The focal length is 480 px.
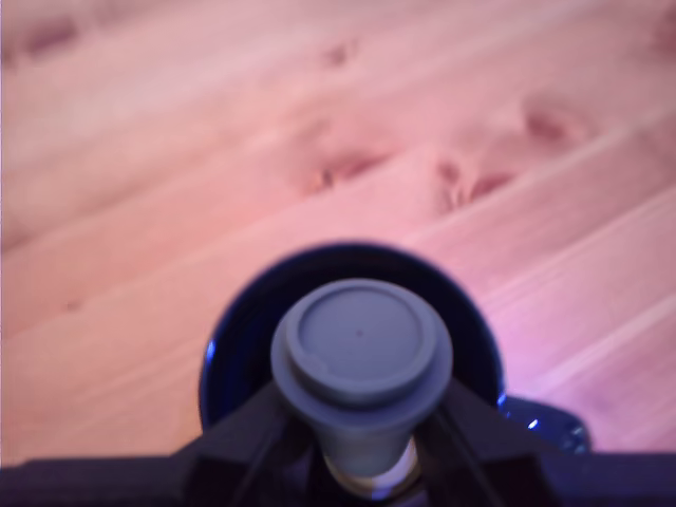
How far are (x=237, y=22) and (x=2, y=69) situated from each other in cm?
15.6

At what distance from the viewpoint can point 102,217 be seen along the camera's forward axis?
26.1cm

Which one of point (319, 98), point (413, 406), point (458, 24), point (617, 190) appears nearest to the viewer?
point (413, 406)

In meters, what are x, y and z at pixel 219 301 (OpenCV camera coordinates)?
(-0.061, 0.022, 0.239)

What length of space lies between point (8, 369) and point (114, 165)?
0.120 meters

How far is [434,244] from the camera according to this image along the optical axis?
0.828 feet

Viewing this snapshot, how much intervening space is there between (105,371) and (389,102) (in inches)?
8.54

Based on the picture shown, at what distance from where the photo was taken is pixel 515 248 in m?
0.251

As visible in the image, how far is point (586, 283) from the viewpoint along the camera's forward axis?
24.2 cm

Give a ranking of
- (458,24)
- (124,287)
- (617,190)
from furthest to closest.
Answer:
(458,24) > (617,190) > (124,287)

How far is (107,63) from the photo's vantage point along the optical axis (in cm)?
31.2

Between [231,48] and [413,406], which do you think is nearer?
[413,406]

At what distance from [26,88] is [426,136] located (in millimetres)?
253

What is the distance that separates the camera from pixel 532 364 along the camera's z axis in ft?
0.737

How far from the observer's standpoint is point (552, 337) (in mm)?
230

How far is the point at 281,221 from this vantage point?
25.9cm

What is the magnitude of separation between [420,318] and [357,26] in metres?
0.290

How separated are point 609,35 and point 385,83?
0.519ft

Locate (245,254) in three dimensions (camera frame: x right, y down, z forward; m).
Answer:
(-0.050, -0.002, 0.251)

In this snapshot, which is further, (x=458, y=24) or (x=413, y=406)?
(x=458, y=24)

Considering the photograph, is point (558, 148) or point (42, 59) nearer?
point (558, 148)

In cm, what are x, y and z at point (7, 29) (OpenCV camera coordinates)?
(-23.1, -15.9, 32.8)

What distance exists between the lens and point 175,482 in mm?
55
